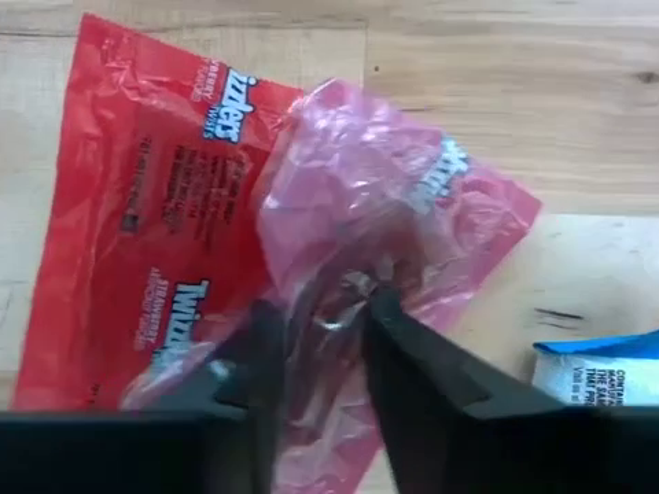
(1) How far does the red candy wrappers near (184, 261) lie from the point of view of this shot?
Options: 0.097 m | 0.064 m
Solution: 0.097 m
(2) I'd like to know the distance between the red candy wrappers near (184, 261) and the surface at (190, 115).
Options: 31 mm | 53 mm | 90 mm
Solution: 31 mm
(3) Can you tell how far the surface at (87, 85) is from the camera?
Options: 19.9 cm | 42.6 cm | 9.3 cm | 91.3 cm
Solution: 9.3 cm
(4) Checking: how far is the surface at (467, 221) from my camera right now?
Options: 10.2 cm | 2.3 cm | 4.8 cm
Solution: 10.2 cm
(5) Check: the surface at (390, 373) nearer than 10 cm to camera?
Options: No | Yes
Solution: Yes
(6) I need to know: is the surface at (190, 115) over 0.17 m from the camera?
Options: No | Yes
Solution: No
